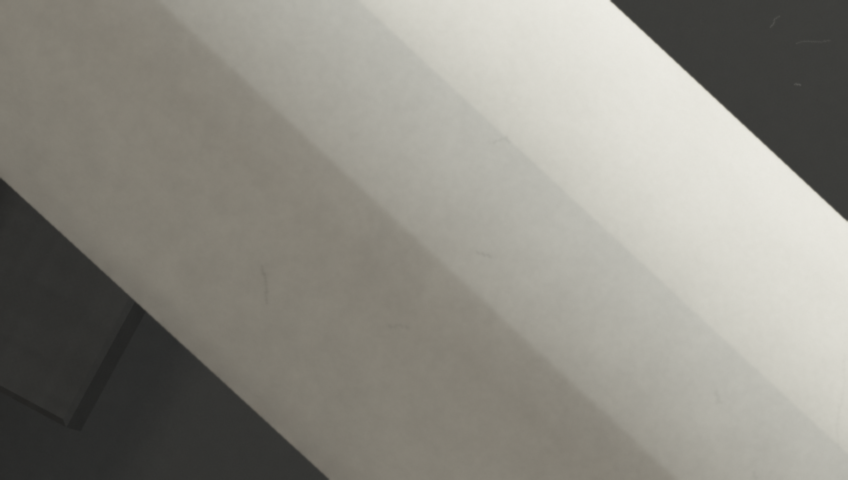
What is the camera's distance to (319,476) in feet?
4.647

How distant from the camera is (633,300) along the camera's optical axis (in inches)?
11.52

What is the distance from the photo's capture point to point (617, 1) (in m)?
1.449

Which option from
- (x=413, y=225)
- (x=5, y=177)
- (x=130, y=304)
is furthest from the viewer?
(x=130, y=304)

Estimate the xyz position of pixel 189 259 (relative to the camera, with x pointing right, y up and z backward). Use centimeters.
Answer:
(-3.1, -0.3, -30.3)

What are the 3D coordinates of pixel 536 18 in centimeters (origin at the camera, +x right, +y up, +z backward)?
(1.5, 2.9, -30.1)

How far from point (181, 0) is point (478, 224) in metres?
0.047

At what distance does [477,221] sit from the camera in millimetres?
292

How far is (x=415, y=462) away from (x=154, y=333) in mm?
1141

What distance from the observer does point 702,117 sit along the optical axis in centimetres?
31.1

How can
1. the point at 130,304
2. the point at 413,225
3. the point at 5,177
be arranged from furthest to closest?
the point at 130,304
the point at 5,177
the point at 413,225

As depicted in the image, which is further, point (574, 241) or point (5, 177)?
point (5, 177)

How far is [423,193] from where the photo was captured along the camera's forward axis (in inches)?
11.46

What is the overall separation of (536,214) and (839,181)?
116.2 centimetres

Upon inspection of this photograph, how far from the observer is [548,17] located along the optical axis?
0.302 meters

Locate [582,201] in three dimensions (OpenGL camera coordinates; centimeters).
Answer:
(2.0, 0.5, -29.3)

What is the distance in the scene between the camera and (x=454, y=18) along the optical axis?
0.296m

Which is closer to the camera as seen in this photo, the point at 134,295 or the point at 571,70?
the point at 571,70

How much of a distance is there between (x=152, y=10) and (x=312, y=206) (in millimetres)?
32

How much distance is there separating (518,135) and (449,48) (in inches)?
0.56

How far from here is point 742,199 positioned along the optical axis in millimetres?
303

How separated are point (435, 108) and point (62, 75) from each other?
1.88 inches
